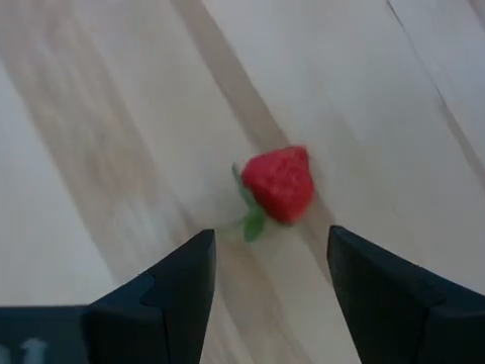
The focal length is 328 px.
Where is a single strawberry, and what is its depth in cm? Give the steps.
Location: (279, 184)
Edges: (268, 153), (281, 223)
Apparent span = sqrt((281 - 268)^2 + (223 - 153)^2) = 71 px
Actual span ≈ 3.0 cm
Depth = focal length * actual span / apparent span = 328 * 3.0 / 71 = 13.9 cm
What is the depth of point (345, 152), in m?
0.155
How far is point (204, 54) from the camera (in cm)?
16.2
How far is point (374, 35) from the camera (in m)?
0.156
